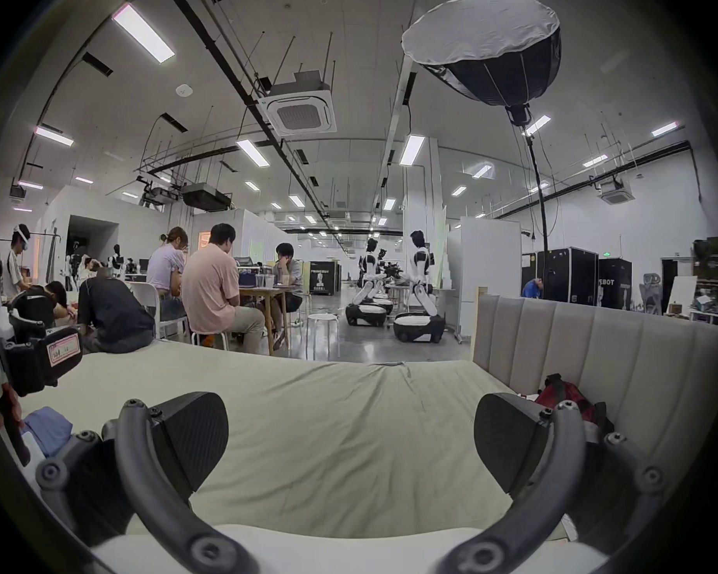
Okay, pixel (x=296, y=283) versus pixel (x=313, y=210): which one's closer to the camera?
Pixel (x=296, y=283)
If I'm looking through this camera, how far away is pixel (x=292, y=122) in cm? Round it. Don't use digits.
Two hundred sixty-nine centimetres
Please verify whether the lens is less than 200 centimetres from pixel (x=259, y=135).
No
